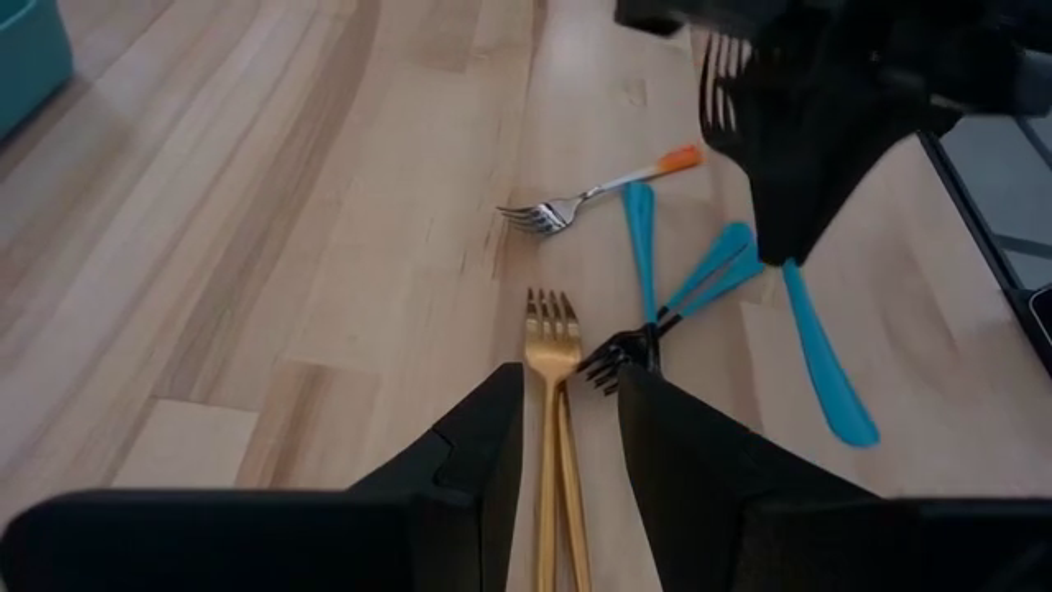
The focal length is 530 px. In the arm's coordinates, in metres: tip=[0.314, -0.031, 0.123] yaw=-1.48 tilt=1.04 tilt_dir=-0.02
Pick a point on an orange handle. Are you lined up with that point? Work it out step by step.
Orange handle: at (684, 157)
Where the gripper would land if lowered vertically: (496, 552)
Offset right in the picture ≈ 0.118 m
Offset up in the picture ≈ 0.257 m
Picture right, in the arm's axes = (cos(yaw), sin(yaw)) = (cos(-1.48), sin(-1.48)) = (0.091, -0.996)
Picture up, in the arm's axes = (-sin(yaw), cos(yaw)) = (0.996, 0.091)
Move = offset right × picture right + offset up × picture up = 0.118 × (0.091, -0.996) + 0.257 × (0.996, 0.091) = (0.267, -0.094) m
New position = tip + move = (0.314, -0.031) + (0.267, -0.094) = (0.581, -0.125) m
Length of the move = √(0.267² + (-0.094)²) = 0.283 m
Lined up (within 0.02 m)? 0.283 ≥ 0.02, so no
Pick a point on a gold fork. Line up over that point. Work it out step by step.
Gold fork: at (553, 329)
Where the gripper would land if lowered vertically: (496, 552)
Offset right in the picture ≈ 0.020 m
Offset up in the picture ≈ 0.095 m
Picture right, in the arm's axes = (cos(yaw), sin(yaw)) = (cos(-1.48), sin(-1.48)) = (0.091, -0.996)
Picture up, in the arm's axes = (-sin(yaw), cos(yaw)) = (0.996, 0.091)
Move = offset right × picture right + offset up × picture up = 0.020 × (0.091, -0.996) + 0.095 × (0.996, 0.091) = (0.096, -0.011) m
New position = tip + move = (0.314, -0.031) + (0.096, -0.011) = (0.410, -0.042) m
Length of the move = √(0.096² + (-0.011)²) = 0.097 m
Lined up before the move (within 0.02 m)? 0.097 ≥ 0.02, so no
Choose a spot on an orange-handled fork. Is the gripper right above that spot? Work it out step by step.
Orange-handled fork: at (546, 219)
Where the gripper would land if lowered vertically: (496, 552)
Offset right in the picture ≈ 0.020 m
Offset up in the picture ≈ 0.180 m
Picture right, in the arm's axes = (cos(yaw), sin(yaw)) = (cos(-1.48), sin(-1.48)) = (0.091, -0.996)
Picture up, in the arm's axes = (-sin(yaw), cos(yaw)) = (0.996, 0.091)
Move = offset right × picture right + offset up × picture up = 0.020 × (0.091, -0.996) + 0.180 × (0.996, 0.091) = (0.181, -0.004) m
New position = tip + move = (0.314, -0.031) + (0.181, -0.004) = (0.495, -0.035) m
Length of the move = √(0.181² + (-0.004)²) = 0.181 m
Lined up (within 0.02 m)? 0.181 ≥ 0.02, so no
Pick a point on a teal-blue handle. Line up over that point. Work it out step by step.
Teal-blue handle: at (848, 420)
Where the gripper would land if lowered vertically: (496, 552)
Offset right in the picture ≈ 0.117 m
Offset up in the picture ≈ 0.032 m
Picture right, in the arm's axes = (cos(yaw), sin(yaw)) = (cos(-1.48), sin(-1.48)) = (0.091, -0.996)
Picture up, in the arm's axes = (-sin(yaw), cos(yaw)) = (0.996, 0.091)
Move = offset right × picture right + offset up × picture up = 0.117 × (0.091, -0.996) + 0.032 × (0.996, 0.091) = (0.043, -0.114) m
New position = tip + move = (0.314, -0.031) + (0.043, -0.114) = (0.357, -0.145) m
Length of the move = √(0.043² + (-0.114)²) = 0.122 m
Lined up before the move (within 0.02 m)? 0.122 ≥ 0.02, so no
